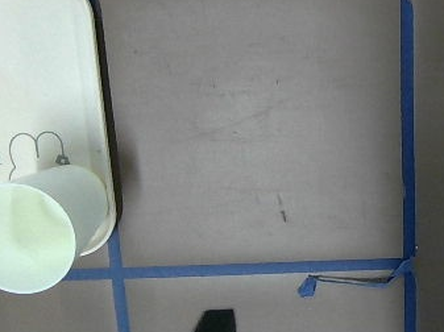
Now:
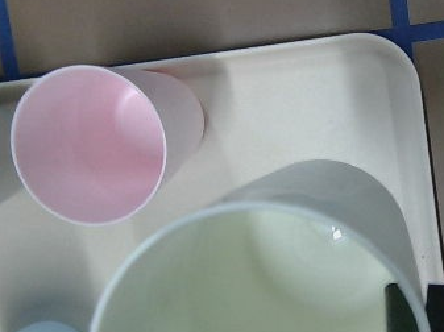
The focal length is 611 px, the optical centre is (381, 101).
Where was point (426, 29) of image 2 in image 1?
out of view
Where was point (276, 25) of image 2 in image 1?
out of view
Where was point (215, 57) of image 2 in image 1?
out of view
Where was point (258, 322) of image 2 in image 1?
out of view
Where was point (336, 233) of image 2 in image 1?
out of view
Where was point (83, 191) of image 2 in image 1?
out of view
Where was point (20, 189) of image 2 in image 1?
out of view
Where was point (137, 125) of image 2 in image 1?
out of view
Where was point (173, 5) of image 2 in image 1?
out of view
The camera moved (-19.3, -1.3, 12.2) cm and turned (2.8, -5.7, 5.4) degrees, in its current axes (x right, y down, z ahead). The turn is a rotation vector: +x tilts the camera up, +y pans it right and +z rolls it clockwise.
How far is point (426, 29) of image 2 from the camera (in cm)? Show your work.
Same point in image 1: out of view, so can't triangulate
Estimated depth ≈ 35.7 cm
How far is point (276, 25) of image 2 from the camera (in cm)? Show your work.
Same point in image 1: out of view, so can't triangulate
Estimated depth ≈ 36.1 cm
